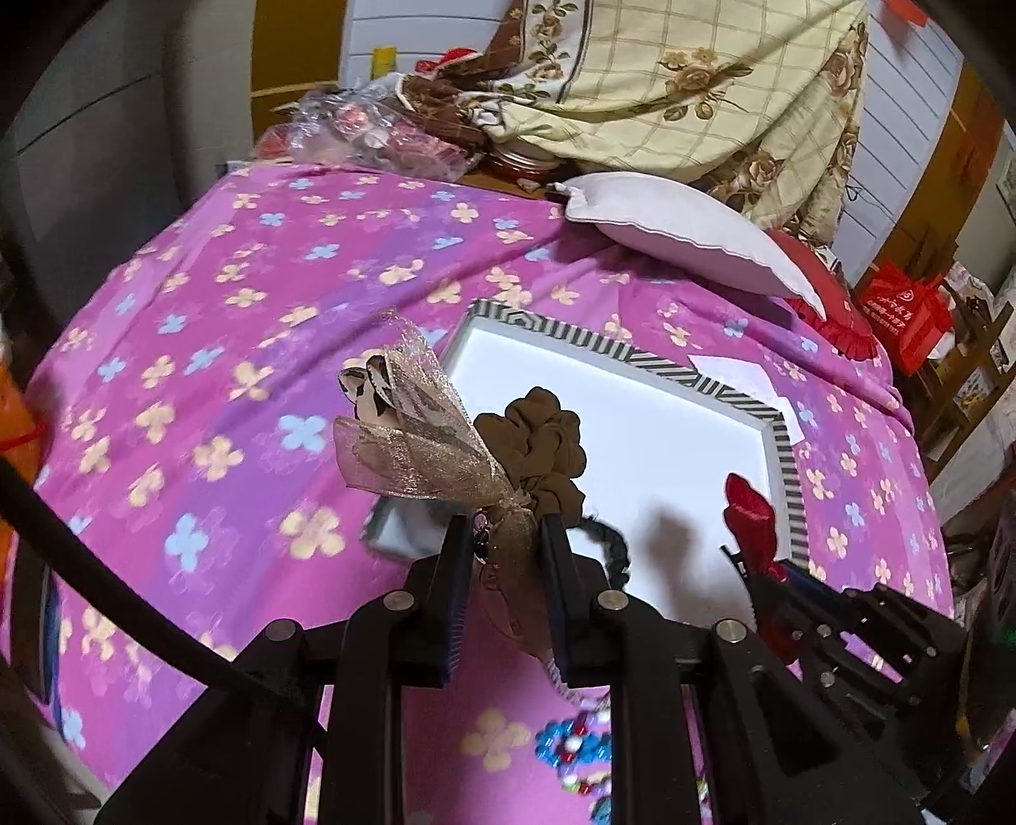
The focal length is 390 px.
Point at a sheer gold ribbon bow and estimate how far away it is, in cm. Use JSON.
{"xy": [413, 438], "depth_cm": 10.4}
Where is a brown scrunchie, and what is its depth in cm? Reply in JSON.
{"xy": [540, 445], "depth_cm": 15.4}
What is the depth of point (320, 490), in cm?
23.7
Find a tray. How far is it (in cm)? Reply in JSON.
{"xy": [712, 388], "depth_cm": 34.1}
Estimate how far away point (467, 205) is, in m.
0.505
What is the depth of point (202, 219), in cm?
39.4
